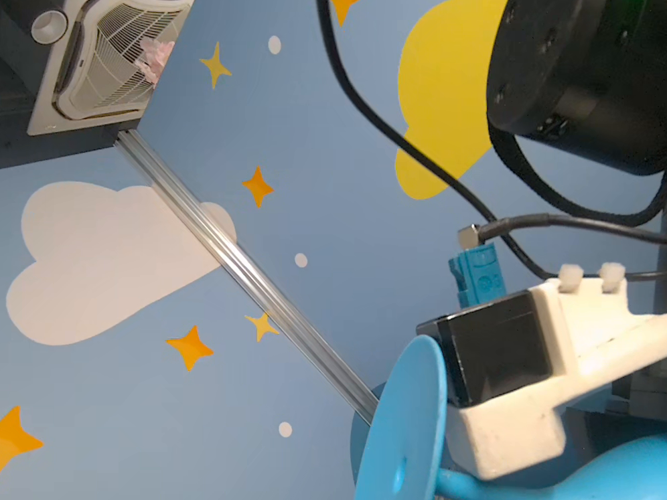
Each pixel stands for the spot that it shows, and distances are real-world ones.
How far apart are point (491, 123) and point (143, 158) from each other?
0.798 metres

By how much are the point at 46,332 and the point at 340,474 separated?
0.466 metres

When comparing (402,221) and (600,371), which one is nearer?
(600,371)

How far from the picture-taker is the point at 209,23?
0.766m

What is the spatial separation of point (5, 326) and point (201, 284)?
0.270 meters

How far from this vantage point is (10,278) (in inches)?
25.28

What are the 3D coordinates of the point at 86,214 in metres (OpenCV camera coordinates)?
(-0.356, -0.039, 0.763)

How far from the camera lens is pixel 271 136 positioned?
0.780m

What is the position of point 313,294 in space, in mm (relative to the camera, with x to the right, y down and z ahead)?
(-31, 84, 846)

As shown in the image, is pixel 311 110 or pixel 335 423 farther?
pixel 335 423

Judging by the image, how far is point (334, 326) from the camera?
84.8 centimetres

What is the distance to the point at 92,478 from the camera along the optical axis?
0.550 m

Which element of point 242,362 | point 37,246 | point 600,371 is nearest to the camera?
point 600,371

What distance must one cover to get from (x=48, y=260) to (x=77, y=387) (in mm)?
174

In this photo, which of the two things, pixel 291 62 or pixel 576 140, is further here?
pixel 291 62

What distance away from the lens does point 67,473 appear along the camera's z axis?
54.1 cm

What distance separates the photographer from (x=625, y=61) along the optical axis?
13.1 centimetres

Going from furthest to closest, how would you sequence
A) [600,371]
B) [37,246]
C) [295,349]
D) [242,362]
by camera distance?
[295,349], [242,362], [37,246], [600,371]

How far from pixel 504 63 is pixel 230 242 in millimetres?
747

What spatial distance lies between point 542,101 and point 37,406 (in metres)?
0.625

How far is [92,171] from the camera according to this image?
0.817 metres

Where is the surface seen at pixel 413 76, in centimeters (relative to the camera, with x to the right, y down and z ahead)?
(11.4, -21.2, 64.9)

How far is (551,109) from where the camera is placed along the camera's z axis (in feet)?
0.475
